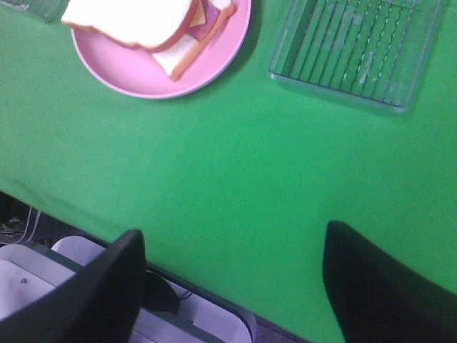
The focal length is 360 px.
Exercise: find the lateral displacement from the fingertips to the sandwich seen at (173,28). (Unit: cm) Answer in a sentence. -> Seen from the wrist camera, the sandwich seen at (173,28) is offset from the fingertips by 5.0 cm to the left.
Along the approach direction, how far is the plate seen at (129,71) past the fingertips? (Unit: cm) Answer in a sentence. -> Depth-wise, along the approach, the plate seen at (129,71) lies in front of the fingers by 32.4 cm.
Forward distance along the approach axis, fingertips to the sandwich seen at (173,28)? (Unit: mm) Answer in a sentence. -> Looking down the gripper's axis, the fingertips are behind the sandwich seen at (173,28) by 289 mm.
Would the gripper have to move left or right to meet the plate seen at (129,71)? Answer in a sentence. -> Measured against the claw, the plate seen at (129,71) lies left.
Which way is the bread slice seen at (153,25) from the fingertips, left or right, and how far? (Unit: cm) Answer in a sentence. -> In the left-right direction, the bread slice seen at (153,25) is displaced from the claw by 7.2 cm to the left.
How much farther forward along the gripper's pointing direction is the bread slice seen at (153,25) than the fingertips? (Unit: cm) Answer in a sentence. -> Along the gripper's pointing direction, the bread slice seen at (153,25) lies ahead of the fingertips by 29.6 cm.
